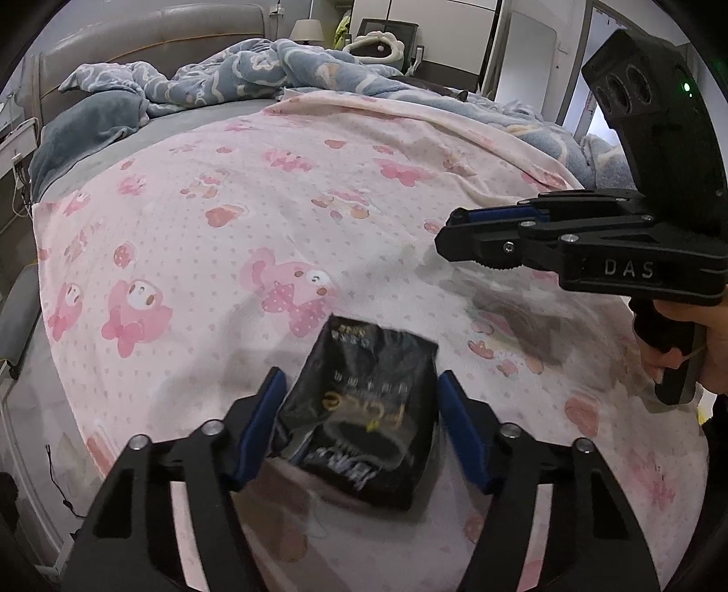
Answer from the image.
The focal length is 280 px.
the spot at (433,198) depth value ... 24.0 cm.
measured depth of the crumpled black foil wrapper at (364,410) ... 9.0 cm.
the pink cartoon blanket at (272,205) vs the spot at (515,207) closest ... The spot at (515,207).
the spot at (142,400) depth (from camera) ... 9.7 cm.
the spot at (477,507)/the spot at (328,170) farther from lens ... The spot at (328,170).
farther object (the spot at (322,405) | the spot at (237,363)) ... The spot at (237,363).
